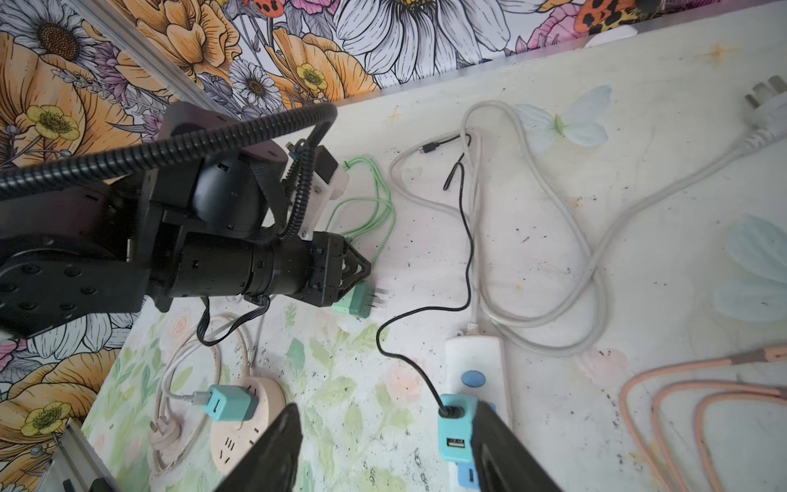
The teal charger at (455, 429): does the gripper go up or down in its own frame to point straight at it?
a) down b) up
a) down

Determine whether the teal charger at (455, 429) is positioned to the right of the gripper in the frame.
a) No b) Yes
b) Yes

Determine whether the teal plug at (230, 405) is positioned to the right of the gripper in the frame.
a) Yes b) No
b) No

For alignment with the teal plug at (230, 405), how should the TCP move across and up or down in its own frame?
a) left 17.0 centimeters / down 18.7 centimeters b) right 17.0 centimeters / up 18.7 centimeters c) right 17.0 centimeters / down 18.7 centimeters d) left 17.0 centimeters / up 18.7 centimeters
a) left 17.0 centimeters / down 18.7 centimeters

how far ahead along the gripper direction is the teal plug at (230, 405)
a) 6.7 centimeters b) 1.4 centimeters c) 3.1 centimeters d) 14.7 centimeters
d) 14.7 centimeters

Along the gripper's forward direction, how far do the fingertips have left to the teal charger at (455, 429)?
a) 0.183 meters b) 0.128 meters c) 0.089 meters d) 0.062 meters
d) 0.062 meters

